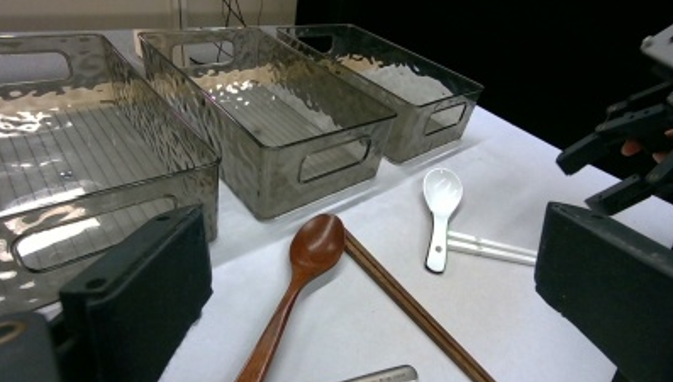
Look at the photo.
Taking depth into account, what's the distance between point 346,11 and point 528,236? Tell me briefly.
Answer: Between point 346,11 and point 528,236, the distance is 90.1 cm.
Point 299,36 and point 36,117: which is further from the camera? Answer in a sentence.
Answer: Of the pair point 299,36 and point 36,117, the one farther out is point 299,36.
distance from point 395,291 to point 273,214? Tell me briefly.
Answer: The distance separating point 395,291 and point 273,214 is roughly 12.0 cm.
Give me the depth of point 346,11. Tell me briefly.
Answer: The photo places point 346,11 at a depth of 105.4 cm.
Need to know the nearer one: point 395,291 or point 117,70. Answer in a sentence.
Answer: In this photo, of point 395,291 and point 117,70, the one closer to the camera is point 395,291.
How far from the camera would you say point 273,214 is? Tell me briefly.
Answer: Point 273,214 has a depth from the camera of 31.8 cm.
Need depth of point 528,236 from the camera. Answer in a sentence.
Answer: Seen from the camera, point 528,236 lies at a depth of 37.1 cm.
